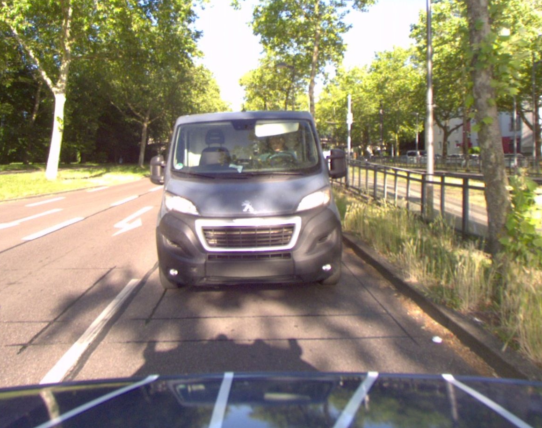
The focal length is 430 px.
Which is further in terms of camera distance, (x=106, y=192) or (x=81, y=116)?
(x=81, y=116)

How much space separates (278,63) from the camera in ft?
84.6

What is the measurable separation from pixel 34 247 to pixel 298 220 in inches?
244

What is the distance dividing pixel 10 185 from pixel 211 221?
18.0m

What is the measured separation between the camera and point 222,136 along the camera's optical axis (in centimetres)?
525

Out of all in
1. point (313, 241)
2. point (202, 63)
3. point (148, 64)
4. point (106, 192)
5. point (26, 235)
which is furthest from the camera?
point (202, 63)

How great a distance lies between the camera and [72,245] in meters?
8.17

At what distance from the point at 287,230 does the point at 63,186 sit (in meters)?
19.0

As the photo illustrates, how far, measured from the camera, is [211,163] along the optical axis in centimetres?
620

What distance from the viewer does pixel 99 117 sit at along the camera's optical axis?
166ft

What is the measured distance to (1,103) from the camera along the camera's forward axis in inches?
1312

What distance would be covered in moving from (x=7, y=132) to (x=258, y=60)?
22.8 meters

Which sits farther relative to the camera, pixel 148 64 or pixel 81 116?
pixel 81 116

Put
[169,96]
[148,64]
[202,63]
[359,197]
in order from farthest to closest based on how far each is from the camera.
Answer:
[169,96]
[202,63]
[148,64]
[359,197]

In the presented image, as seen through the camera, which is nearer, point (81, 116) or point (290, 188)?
point (290, 188)

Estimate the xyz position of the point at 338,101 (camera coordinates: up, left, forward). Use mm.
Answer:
(14923, -8348, 55699)

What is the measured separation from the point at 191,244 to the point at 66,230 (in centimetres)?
728

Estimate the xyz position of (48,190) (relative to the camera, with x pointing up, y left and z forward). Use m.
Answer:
(1.03, 10.17, 18.26)

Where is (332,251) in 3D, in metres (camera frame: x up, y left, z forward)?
(-0.36, -0.58, 4.54)

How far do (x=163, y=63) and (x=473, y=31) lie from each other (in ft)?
69.3

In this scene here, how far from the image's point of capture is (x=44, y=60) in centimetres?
2401

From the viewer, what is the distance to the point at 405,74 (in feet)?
143

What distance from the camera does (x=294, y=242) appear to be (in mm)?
4157
